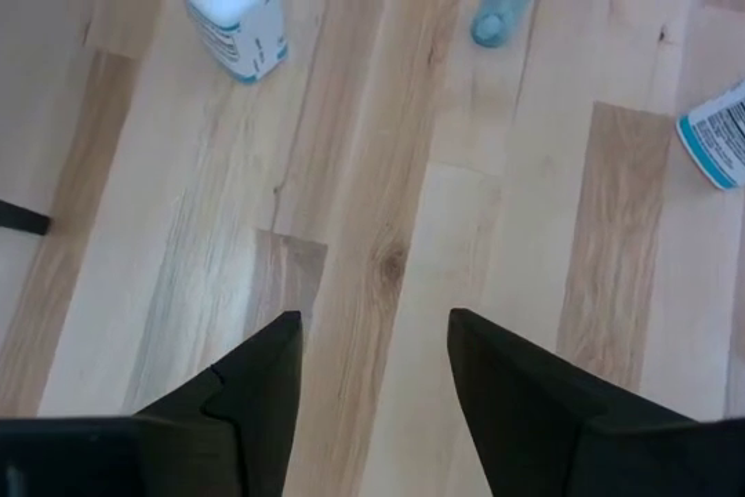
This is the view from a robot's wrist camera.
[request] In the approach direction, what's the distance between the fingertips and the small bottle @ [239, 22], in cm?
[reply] 13.4 cm
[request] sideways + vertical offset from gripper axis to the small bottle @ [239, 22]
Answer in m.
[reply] Left by 0.055 m, then up by 0.085 m
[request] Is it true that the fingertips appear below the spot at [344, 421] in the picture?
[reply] No
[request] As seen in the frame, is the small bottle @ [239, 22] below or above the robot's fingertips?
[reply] Above
